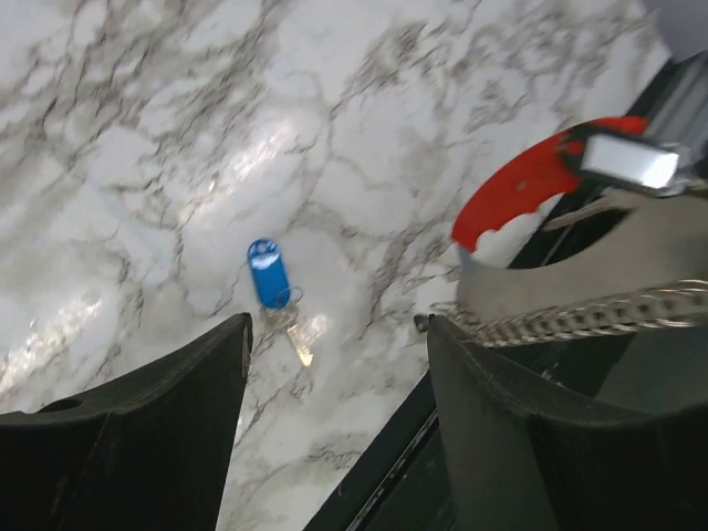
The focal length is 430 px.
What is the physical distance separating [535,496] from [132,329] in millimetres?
256

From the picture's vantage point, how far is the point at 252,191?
0.980 ft

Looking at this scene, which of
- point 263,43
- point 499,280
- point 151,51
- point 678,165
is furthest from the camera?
point 263,43

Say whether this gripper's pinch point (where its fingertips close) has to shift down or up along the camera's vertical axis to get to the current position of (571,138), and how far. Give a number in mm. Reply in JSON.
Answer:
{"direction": "up", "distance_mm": 69}

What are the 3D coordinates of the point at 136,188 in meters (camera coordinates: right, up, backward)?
(-0.137, 0.051, -0.268)

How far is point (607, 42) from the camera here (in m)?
0.478

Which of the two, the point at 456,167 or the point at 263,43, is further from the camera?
the point at 456,167

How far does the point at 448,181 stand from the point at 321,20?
0.532 feet

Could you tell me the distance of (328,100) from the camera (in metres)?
0.328

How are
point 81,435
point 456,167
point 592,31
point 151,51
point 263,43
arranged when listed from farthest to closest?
1. point 592,31
2. point 456,167
3. point 263,43
4. point 151,51
5. point 81,435

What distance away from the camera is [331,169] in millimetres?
324

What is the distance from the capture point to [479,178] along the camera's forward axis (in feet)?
1.256

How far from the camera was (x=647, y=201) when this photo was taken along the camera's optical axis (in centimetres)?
17.1

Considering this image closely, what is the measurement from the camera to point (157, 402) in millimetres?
81

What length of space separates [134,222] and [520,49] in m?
0.383

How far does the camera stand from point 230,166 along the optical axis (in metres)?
0.294

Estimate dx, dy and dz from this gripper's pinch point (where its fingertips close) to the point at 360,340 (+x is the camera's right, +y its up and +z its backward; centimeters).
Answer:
(0.9, -3.3, -17.3)

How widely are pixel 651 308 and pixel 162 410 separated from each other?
0.579 ft

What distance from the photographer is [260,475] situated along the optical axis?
0.284 metres

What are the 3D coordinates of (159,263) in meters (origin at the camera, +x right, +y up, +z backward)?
(-0.124, 0.004, -0.270)

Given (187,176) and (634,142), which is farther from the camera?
(187,176)

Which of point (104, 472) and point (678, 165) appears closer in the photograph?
point (104, 472)

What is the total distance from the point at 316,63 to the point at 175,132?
0.393ft

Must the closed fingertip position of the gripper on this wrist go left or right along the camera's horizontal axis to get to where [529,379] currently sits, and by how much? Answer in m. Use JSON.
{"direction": "right", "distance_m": 0.042}

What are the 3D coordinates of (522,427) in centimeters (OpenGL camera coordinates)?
(2.5, -2.4, -6.6)

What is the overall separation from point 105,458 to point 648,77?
24.98 inches

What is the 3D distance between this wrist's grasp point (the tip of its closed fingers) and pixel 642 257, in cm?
12.7
